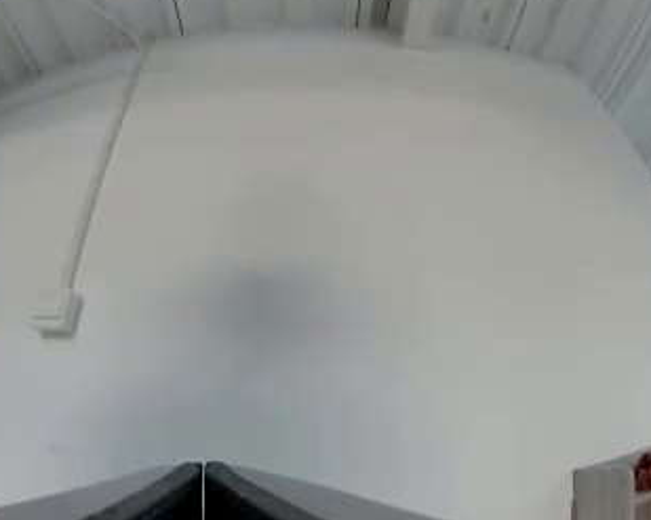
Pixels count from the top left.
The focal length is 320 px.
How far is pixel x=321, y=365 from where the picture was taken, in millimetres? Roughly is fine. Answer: 514 mm
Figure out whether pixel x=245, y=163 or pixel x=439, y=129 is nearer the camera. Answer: pixel x=245, y=163
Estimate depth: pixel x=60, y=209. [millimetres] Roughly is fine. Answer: 603 mm
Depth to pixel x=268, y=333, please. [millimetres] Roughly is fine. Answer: 526 mm
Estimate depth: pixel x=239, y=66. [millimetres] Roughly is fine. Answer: 975 mm
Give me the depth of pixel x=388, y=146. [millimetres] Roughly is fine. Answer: 820 mm
